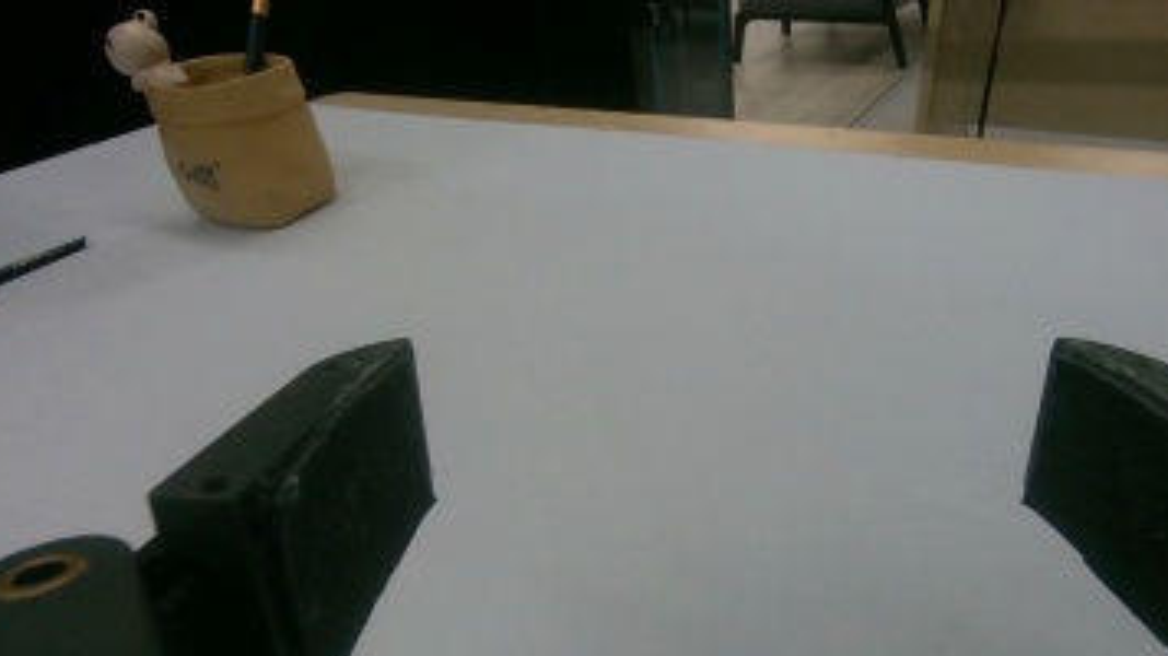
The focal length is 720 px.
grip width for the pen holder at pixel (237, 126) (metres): 0.078
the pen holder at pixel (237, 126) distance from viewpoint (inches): 14.2
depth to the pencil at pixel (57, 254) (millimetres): 383
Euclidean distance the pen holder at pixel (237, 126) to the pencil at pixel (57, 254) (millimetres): 129
